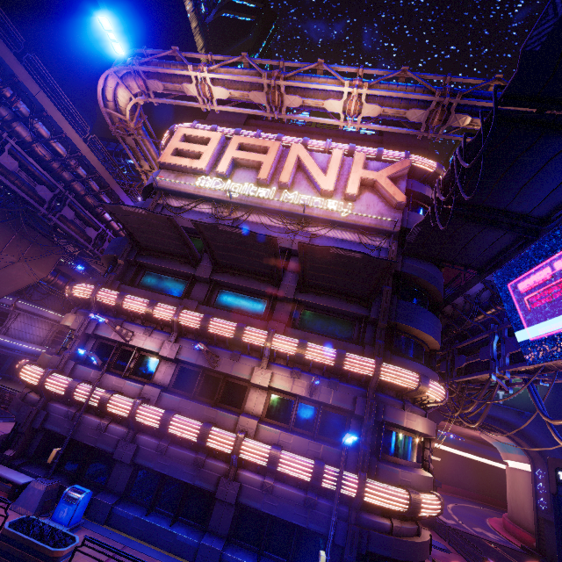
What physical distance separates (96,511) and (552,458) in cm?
1700

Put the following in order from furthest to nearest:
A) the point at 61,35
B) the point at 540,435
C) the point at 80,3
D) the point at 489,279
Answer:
the point at 61,35
the point at 80,3
the point at 540,435
the point at 489,279

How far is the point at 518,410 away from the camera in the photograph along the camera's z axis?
100 ft

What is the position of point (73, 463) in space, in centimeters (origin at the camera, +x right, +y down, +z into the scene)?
(-987, 866, 1335)

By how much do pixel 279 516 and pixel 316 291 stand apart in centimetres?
998

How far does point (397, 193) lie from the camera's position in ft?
51.7

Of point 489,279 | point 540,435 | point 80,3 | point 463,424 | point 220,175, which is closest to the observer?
point 489,279

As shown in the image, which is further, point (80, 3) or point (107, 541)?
point (80, 3)

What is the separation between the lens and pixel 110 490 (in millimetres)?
12539

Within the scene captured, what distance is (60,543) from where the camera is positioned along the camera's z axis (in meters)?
8.60

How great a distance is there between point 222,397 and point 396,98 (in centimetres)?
1982

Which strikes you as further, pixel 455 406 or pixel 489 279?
pixel 455 406

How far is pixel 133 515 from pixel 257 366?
308 inches

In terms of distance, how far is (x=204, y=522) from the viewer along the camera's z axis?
1207 centimetres

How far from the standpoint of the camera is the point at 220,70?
18.0 meters

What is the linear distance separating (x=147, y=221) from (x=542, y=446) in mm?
44853

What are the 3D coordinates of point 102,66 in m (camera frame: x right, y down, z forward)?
(-38.12, -45.80, 59.94)

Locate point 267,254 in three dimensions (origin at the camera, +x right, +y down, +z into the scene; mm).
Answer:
(-665, -1309, 13734)

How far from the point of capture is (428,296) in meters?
16.6

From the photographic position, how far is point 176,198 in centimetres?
1855

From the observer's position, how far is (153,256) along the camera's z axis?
17.1 metres

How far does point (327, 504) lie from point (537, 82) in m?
15.7

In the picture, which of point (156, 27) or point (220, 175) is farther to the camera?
point (156, 27)
